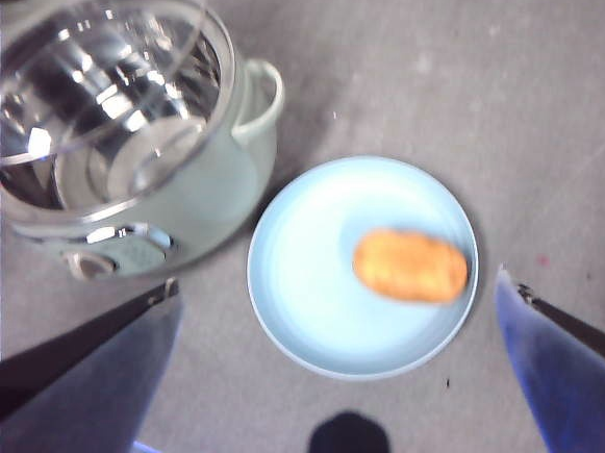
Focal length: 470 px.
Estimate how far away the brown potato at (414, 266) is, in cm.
36.8
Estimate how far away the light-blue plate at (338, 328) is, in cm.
40.6
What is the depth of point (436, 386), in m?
0.378
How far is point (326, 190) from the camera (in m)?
0.453
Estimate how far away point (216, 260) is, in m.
0.451
